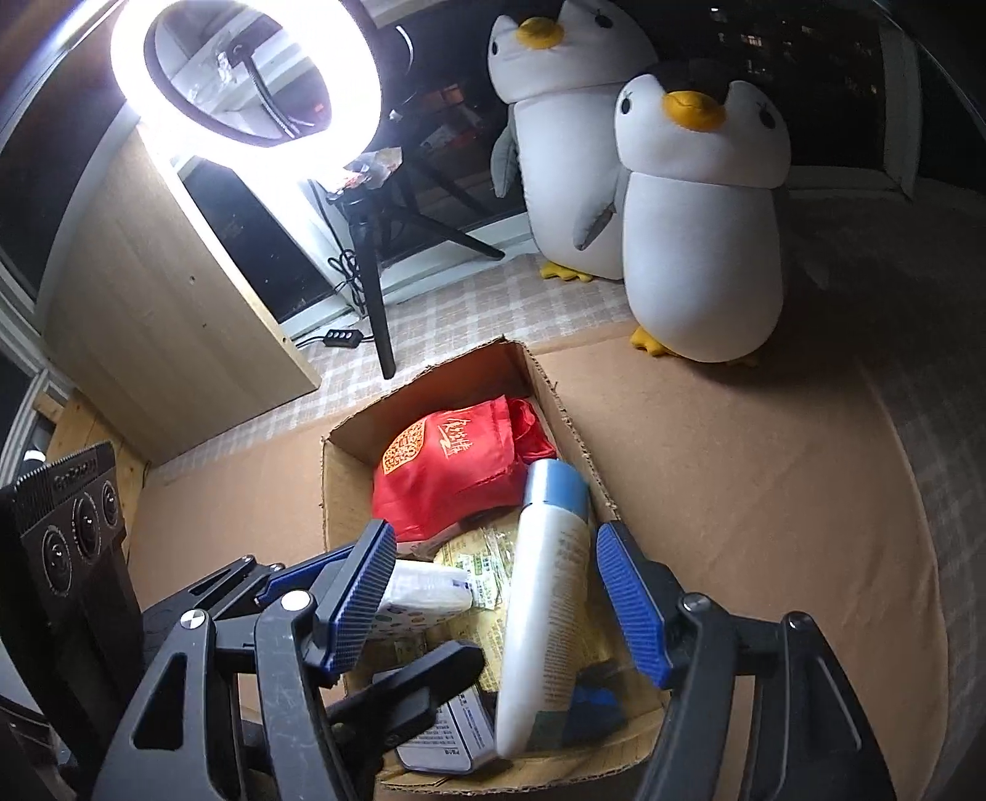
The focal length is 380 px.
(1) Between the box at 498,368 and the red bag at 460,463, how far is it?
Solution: Roughly 90 mm in a straight line.
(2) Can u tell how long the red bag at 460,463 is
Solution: Maybe 118 mm.
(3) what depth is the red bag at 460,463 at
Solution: The red bag at 460,463 sits about 214 mm away.
